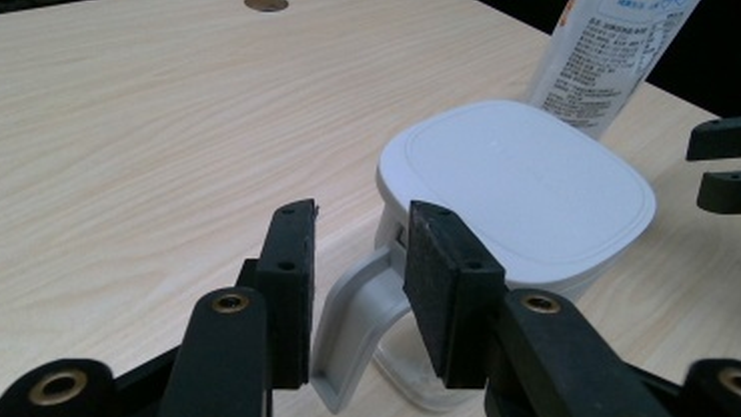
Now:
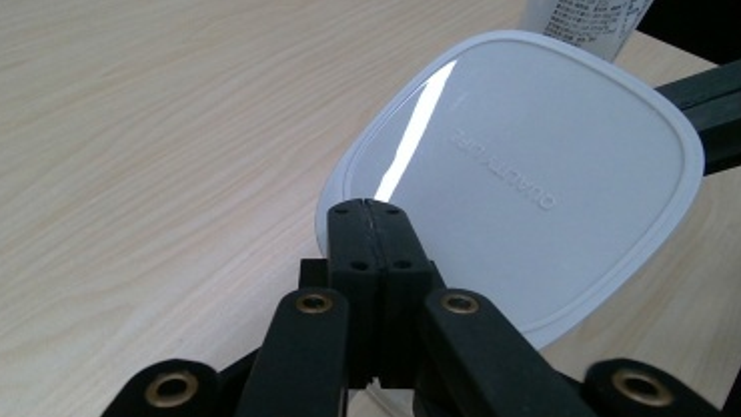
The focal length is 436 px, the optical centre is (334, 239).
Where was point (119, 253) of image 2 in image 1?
[156, 226]
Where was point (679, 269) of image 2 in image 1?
[688, 295]
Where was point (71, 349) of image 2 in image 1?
[103, 305]
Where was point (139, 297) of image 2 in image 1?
[171, 266]
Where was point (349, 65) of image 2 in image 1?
[381, 87]
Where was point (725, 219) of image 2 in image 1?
[734, 255]
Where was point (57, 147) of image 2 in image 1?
[107, 130]
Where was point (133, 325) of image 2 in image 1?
[163, 290]
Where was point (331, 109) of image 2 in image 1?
[362, 123]
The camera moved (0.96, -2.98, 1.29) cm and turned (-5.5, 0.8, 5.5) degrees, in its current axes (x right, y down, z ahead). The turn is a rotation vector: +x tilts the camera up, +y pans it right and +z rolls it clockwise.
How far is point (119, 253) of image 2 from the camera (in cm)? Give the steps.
In image 1: (156, 226)
Lens distortion: small
Without the rotation = (156, 226) rotated by (5.5, -0.8, -5.5) degrees = (145, 201)
Parallax in y = 201 - 253 = -52 px
Pixels from centre = 201 - 239 = -38 px
Depth = (focal length × move down - pixels from centre × move ahead) / parallax = (436 × (-2.98) - (-38) × 1.29) / (-52) = (-1299.28 - (-49.02)) / (-52) = -1250.26 / (-52) = 24.0 cm
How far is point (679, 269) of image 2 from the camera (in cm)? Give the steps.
In image 1: (688, 295)
Lens distortion: small
Without the rotation = (688, 295) rotated by (5.5, -0.8, -5.5) degrees = (678, 219)
Parallax in y = 219 - 269 = -50 px
Pixels from centre = 219 - 239 = -20 px
Depth = (focal length × move down - pixels from centre × move ahead) / parallax = (436 × (-2.98) - (-20) × 1.29) / (-50) = (-1299.28 - (-25.8)) / (-50) = -1273.48 / (-50) = 25.5 cm
